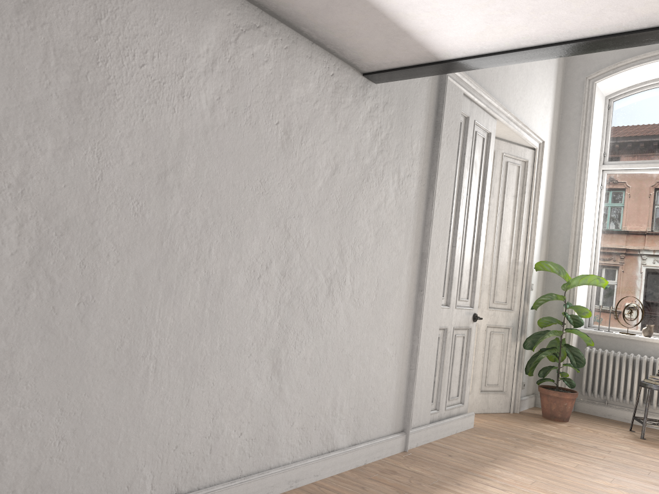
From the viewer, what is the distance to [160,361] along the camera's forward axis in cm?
246

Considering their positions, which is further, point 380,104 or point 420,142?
point 420,142

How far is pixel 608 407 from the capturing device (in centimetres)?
630

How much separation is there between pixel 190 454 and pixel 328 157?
5.72 feet

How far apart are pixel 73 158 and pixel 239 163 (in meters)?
0.83

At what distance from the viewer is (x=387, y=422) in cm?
400

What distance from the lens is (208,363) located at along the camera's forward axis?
8.77 ft

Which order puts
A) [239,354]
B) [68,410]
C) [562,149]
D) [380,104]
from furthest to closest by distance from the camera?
[562,149] > [380,104] > [239,354] > [68,410]

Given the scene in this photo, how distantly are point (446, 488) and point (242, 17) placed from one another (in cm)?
289

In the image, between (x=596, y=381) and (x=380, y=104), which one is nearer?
(x=380, y=104)

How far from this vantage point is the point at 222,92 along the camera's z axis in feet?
8.67

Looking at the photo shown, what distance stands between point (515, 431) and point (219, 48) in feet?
13.8

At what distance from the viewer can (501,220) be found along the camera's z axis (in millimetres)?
5911

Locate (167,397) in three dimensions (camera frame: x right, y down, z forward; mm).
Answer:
(-712, 640, 2501)

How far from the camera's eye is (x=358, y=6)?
2.66 meters

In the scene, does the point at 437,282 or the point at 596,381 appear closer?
the point at 437,282

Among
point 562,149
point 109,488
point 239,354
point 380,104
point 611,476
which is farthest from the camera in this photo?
point 562,149

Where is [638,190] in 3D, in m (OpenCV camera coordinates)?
(3.56, -0.71, 6.58)

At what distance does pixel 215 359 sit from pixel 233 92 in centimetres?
126

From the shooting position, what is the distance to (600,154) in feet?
22.4

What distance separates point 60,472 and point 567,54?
2964mm

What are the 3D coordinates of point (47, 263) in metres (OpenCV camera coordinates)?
(-1.01, 0.04, 2.05)

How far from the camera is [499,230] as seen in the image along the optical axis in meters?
5.90
